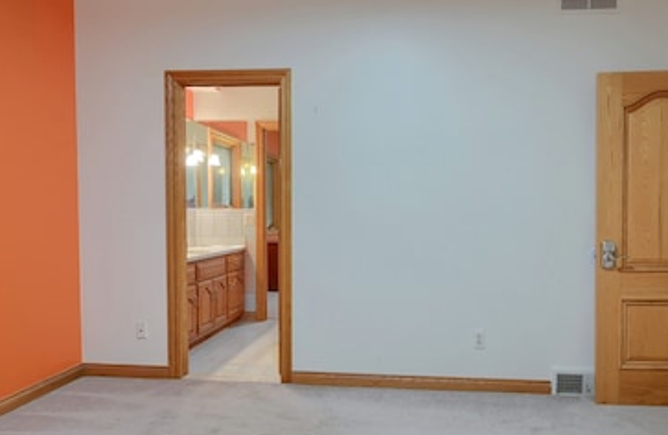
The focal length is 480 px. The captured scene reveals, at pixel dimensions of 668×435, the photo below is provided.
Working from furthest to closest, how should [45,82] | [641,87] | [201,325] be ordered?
1. [201,325]
2. [45,82]
3. [641,87]

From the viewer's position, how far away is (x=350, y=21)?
331 cm

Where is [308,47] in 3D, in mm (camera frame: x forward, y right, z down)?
(3364, -159, -1169)

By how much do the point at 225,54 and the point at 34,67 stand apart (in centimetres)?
120

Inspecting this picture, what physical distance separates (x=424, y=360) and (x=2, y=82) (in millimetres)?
3154

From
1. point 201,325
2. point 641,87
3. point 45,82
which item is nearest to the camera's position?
point 641,87

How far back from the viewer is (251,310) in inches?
224

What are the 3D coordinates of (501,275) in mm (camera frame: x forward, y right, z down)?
(3167, 1141, 391)

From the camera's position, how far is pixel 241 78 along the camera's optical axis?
11.3 feet

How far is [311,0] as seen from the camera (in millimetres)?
3354

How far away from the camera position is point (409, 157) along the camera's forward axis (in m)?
3.26

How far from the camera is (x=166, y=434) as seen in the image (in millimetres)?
2686

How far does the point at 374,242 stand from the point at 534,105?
1.40 m

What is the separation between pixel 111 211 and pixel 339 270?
1.70 meters

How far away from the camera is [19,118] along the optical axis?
10.4 feet

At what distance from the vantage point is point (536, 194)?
3.12 metres

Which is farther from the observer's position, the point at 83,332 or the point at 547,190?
the point at 83,332

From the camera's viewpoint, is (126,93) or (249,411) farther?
(126,93)

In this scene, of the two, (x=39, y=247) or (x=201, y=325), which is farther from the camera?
(x=201, y=325)

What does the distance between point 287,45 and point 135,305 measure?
2144mm

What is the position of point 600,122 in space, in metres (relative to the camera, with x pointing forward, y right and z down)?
(2.90, 1.68, -0.59)

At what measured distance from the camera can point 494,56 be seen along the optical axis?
3153mm

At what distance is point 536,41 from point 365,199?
5.05 ft
